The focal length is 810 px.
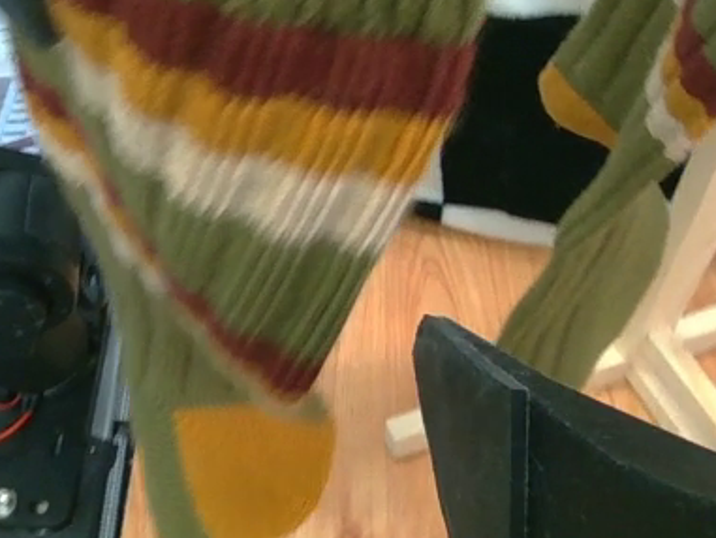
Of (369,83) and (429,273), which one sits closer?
(369,83)

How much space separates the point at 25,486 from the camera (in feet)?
1.345

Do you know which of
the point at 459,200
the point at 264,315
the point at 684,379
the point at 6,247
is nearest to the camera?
the point at 264,315

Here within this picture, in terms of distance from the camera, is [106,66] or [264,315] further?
[264,315]

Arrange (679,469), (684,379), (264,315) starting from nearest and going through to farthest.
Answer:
1. (679,469)
2. (264,315)
3. (684,379)

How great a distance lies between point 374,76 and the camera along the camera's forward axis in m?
0.087

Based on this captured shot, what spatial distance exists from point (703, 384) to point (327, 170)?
0.359 metres

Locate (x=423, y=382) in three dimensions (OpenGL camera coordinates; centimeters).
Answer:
(1.1, -2.0, -14.7)

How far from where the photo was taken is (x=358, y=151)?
0.093 metres

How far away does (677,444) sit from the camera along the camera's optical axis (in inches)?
3.66

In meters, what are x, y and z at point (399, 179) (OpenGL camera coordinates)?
(0.004, 0.011, -0.098)

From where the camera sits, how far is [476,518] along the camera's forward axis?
0.394ft

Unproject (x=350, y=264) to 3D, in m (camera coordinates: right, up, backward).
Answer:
(-0.001, 0.001, -0.106)

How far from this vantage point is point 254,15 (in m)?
0.080

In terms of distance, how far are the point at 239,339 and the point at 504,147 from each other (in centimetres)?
35.1

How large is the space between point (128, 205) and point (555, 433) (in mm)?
58

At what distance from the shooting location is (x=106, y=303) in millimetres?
468

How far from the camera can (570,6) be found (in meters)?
0.365

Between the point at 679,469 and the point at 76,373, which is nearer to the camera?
the point at 679,469

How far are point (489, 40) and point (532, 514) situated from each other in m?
0.322

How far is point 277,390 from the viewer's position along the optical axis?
4.71 inches

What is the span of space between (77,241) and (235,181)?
30.5cm

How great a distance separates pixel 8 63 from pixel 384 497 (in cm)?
44.5
